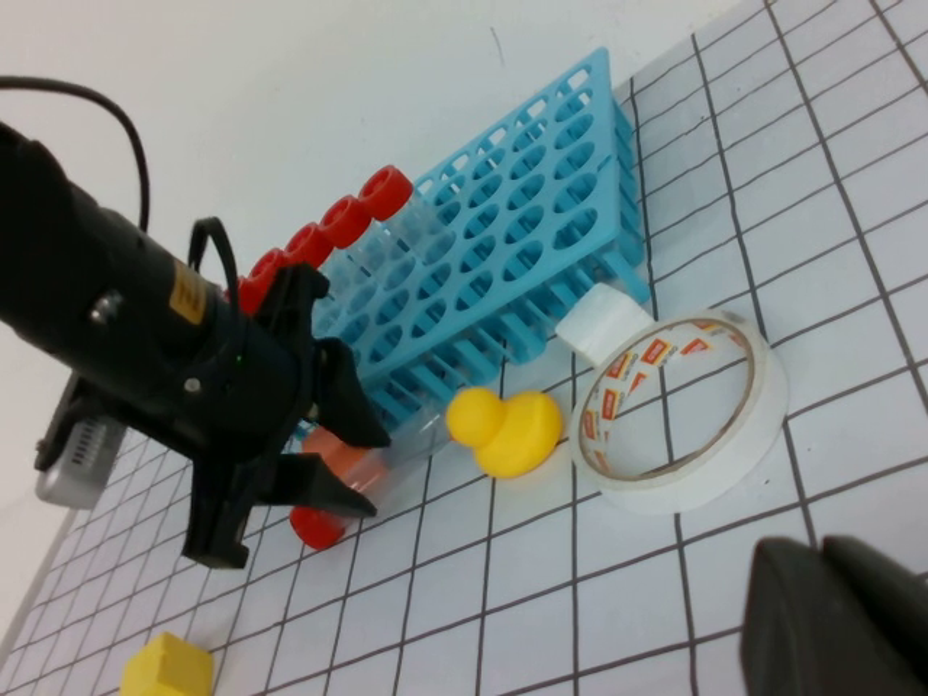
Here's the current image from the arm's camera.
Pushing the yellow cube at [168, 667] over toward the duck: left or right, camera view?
right
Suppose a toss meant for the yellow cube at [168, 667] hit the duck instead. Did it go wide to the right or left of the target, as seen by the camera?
right
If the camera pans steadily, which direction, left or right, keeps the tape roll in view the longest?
right
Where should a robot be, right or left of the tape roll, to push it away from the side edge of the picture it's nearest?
right
